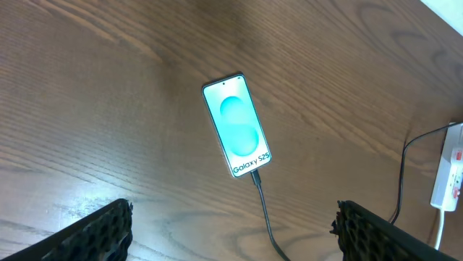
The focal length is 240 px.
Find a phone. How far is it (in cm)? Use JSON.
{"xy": [226, 93], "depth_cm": 34.8}
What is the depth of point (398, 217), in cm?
50.7
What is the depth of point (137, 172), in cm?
31.6
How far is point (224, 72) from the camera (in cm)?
35.4
